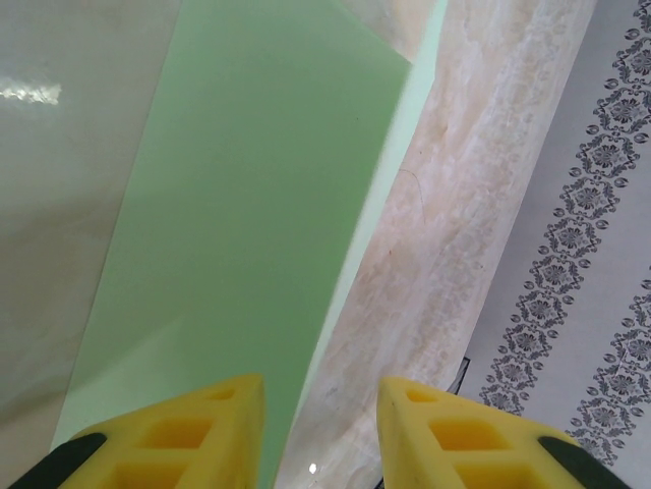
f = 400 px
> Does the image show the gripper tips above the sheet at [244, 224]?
No.
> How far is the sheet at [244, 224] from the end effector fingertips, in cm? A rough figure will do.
5 cm.
